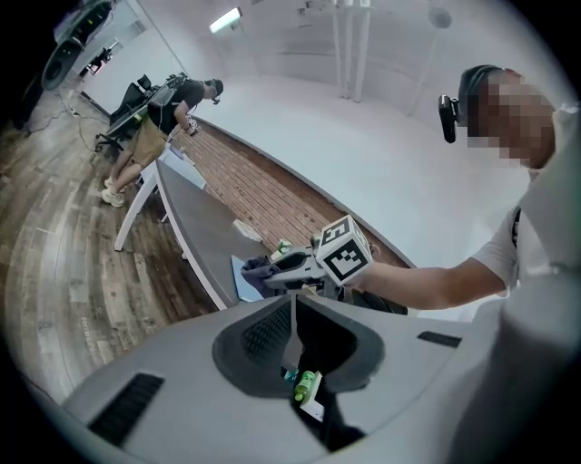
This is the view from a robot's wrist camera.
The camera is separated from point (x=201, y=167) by 5 feet.
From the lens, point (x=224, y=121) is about 5 feet away.
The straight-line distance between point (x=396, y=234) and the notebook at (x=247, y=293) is 3 feet.
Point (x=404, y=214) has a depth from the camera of 3 feet.
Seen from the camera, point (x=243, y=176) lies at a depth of 5 feet.
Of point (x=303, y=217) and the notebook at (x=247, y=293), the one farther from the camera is point (x=303, y=217).
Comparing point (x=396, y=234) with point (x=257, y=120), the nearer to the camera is point (x=396, y=234).
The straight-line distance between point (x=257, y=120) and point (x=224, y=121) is 2 feet.
